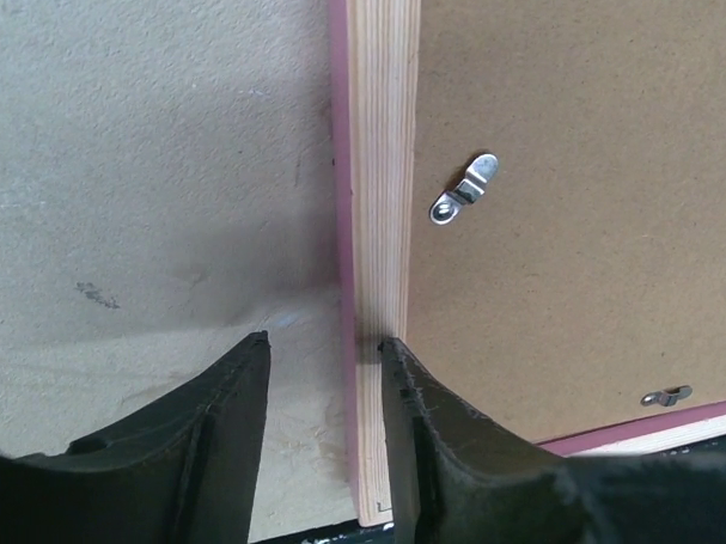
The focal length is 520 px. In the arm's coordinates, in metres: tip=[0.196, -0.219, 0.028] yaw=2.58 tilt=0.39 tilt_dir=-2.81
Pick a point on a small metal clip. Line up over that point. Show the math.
Small metal clip: at (481, 170)
Where the gripper would land: (315, 312)
Gap right in the picture ≈ 0.046 m
Gap up in the picture ≈ 0.047 m
Picture right, in the arm's axes = (cos(yaw), sin(yaw)) = (cos(2.58), sin(2.58)) = (-0.846, 0.533)
Picture up, in the arm's axes = (-sin(yaw), cos(yaw)) = (-0.533, -0.846)
Move = gap right * picture right + gap up * picture up = 0.046 * (-0.846, 0.533) + 0.047 * (-0.533, -0.846) = (-0.064, -0.015) m
New position = tip + move = (0.196, -0.219) + (-0.064, -0.015) = (0.132, -0.234) m
Length of the move = sqrt((-0.064)^2 + (-0.015)^2) = 0.066 m
Lined up before moving (within 0.02 m)? 0.066 >= 0.02, so no
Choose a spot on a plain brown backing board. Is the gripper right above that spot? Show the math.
Plain brown backing board: at (639, 272)
Where the gripper would land: (315, 312)
Gap right in the picture ≈ 0.110 m
Gap up in the picture ≈ 0.005 m
Picture right, in the arm's axes = (cos(yaw), sin(yaw)) = (cos(2.58), sin(2.58)) = (-0.846, 0.533)
Picture up, in the arm's axes = (-sin(yaw), cos(yaw)) = (-0.533, -0.846)
Move = gap right * picture right + gap up * picture up = 0.110 * (-0.846, 0.533) + 0.005 * (-0.533, -0.846) = (-0.096, 0.054) m
New position = tip + move = (0.196, -0.219) + (-0.096, 0.054) = (0.100, -0.165) m
Length of the move = sqrt((-0.096)^2 + 0.054^2) = 0.110 m
Lined up (within 0.02 m)? 0.110 >= 0.02, so no
